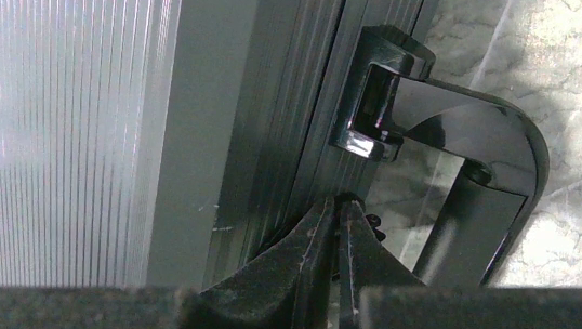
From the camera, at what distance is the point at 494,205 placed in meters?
0.14

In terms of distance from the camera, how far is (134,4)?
0.353 ft

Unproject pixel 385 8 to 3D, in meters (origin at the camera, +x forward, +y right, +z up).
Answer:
(0.127, 0.026, 0.044)

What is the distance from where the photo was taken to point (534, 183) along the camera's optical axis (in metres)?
0.14

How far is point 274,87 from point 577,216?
0.11 metres

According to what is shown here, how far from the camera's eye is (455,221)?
0.489 feet

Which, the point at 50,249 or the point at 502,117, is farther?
the point at 50,249

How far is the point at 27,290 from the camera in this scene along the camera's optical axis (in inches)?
1.48

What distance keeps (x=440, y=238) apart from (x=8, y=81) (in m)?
0.16

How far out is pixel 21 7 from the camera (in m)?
0.15

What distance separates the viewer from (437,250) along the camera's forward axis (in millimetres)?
156

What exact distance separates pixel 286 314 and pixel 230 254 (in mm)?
74

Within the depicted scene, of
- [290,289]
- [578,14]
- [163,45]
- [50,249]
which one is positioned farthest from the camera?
[50,249]

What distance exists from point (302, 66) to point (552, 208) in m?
0.10

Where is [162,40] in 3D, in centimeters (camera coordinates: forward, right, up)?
(10.4, -2.7, 2.6)

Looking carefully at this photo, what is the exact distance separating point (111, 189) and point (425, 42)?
0.11 metres

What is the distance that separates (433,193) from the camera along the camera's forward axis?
0.18 meters

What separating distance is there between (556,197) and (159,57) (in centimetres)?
12.7

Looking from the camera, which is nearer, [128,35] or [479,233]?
[128,35]

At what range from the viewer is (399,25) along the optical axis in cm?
13.7

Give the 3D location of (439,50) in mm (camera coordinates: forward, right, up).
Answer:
(162, 53, 41)

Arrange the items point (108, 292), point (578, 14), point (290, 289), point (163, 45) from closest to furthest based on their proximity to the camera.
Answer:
1. point (108, 292)
2. point (290, 289)
3. point (163, 45)
4. point (578, 14)

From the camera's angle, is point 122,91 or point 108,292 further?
point 122,91
